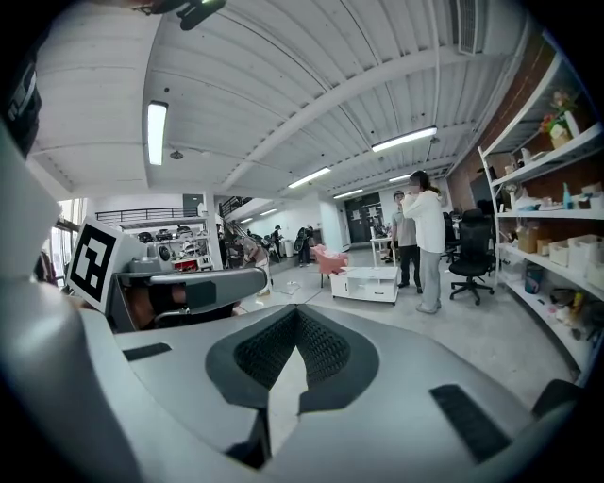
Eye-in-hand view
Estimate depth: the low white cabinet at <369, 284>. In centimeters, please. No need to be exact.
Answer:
approx. 187 centimeters
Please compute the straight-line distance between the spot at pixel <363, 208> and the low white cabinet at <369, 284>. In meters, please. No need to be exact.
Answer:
approx. 4.20 meters
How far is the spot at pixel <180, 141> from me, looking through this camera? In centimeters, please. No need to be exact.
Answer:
approx. 165 centimeters
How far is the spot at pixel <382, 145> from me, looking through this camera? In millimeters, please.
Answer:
approx. 2102 millimeters
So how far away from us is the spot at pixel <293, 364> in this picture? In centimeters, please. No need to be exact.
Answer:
approx. 104 centimeters
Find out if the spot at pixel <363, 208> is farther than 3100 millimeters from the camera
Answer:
yep
